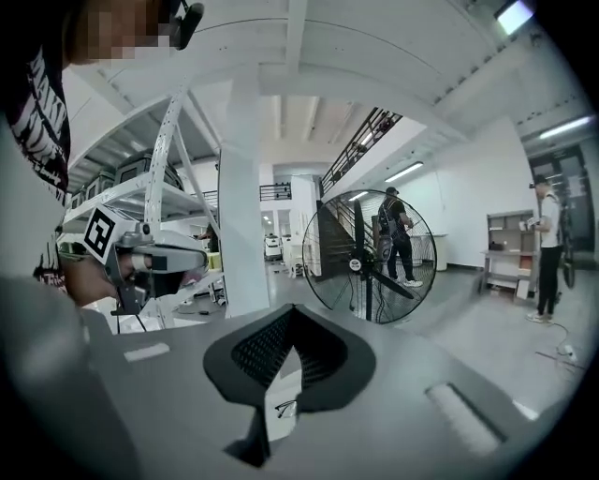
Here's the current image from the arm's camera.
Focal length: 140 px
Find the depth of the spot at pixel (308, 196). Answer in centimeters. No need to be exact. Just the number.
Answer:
297
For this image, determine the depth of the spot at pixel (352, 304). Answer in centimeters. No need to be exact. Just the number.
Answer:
86
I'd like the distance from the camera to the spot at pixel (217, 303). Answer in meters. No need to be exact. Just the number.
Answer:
1.92
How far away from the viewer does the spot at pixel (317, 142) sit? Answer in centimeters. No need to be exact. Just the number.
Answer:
608
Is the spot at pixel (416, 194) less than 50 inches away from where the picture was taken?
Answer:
No.
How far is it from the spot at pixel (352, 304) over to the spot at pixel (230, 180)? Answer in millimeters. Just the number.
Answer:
1110
